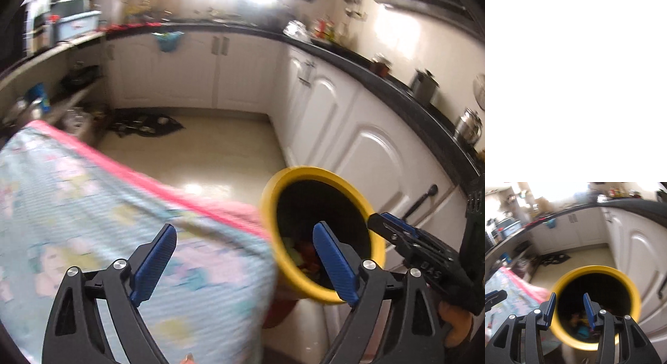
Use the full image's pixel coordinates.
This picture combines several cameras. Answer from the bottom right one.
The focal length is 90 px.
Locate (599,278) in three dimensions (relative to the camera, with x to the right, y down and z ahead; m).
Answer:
(0.087, 0.021, 0.315)

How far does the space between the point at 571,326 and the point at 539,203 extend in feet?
6.767

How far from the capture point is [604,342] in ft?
0.137

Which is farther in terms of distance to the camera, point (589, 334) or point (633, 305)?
point (589, 334)

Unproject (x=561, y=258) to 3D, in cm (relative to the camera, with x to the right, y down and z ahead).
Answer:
(-24.5, -25.0, 145.3)

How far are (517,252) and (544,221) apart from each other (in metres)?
0.701

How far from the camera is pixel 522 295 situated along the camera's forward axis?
23.9 centimetres

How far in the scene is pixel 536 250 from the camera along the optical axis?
1502 mm

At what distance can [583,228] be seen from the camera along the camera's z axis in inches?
45.42

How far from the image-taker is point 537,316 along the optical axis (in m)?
0.067

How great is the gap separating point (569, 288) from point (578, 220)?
3.668 feet

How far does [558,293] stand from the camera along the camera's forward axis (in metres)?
0.269

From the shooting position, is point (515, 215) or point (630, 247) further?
point (515, 215)

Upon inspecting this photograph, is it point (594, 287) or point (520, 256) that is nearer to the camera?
point (594, 287)

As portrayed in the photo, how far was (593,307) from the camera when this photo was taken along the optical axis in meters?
0.088

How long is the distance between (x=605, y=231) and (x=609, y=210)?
569 millimetres

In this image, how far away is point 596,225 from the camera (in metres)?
1.088
